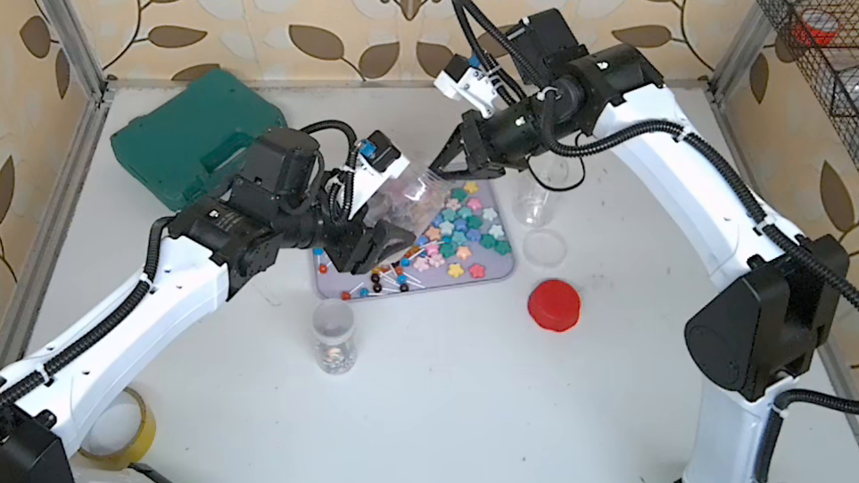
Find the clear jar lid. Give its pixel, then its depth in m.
(546, 248), 1.012 m
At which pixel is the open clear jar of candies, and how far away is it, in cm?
(334, 323), 84.6 cm
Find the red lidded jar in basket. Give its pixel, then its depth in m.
(819, 29), 0.825 m
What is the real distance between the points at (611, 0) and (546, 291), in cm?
51.2
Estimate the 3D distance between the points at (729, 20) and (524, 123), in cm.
68.4
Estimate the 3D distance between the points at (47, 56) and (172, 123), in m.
0.238
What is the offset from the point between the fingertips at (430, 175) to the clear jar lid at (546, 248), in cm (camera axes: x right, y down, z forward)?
20.0, 12.1, 22.2
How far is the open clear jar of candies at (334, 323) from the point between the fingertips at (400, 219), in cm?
17.7
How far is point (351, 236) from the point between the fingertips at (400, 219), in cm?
10.5
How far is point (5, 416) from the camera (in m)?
0.443
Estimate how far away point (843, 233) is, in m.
0.955
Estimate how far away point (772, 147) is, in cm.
114.9
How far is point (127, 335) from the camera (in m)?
0.477
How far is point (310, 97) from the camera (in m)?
1.210
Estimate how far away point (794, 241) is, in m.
0.501
